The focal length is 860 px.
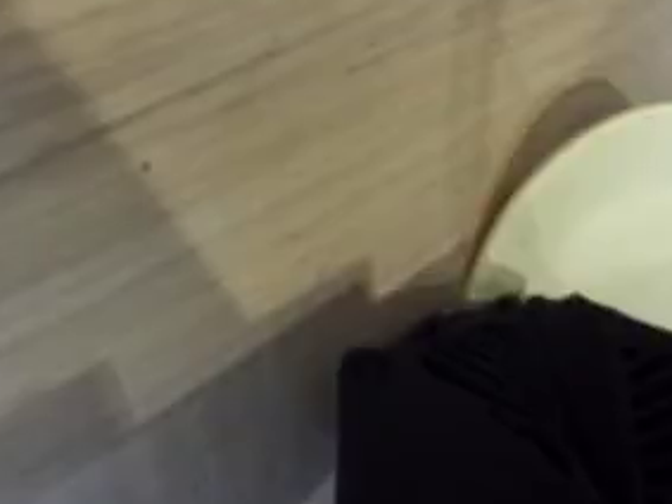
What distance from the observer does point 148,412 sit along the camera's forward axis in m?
0.13

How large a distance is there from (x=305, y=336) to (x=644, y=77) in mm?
149

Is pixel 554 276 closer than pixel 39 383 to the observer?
No

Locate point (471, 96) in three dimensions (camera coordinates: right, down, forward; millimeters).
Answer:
(28, -33, 183)

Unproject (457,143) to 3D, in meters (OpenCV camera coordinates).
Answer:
(0.026, -0.023, 0.183)

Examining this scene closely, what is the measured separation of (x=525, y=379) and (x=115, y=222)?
86 millimetres

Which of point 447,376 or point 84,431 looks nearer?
point 84,431

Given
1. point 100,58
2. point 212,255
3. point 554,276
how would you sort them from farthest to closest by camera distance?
point 554,276 > point 212,255 > point 100,58

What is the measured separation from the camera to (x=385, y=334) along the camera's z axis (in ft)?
0.59

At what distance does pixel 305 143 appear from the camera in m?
0.15

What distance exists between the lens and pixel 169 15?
0.12 m

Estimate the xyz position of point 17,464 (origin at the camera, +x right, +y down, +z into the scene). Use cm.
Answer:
(-4.4, 2.9, 11.7)

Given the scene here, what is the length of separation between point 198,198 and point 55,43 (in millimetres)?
33

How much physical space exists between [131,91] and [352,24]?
0.155ft

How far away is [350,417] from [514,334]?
42 millimetres

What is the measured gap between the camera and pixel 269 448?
0.523ft

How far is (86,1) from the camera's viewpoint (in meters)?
0.11

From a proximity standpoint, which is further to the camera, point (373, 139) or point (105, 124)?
point (373, 139)

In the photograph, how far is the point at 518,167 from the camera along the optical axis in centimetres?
19.2

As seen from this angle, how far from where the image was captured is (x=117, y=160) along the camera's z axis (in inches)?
4.63

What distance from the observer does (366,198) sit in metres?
0.16

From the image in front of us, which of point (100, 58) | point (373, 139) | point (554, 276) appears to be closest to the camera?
point (100, 58)
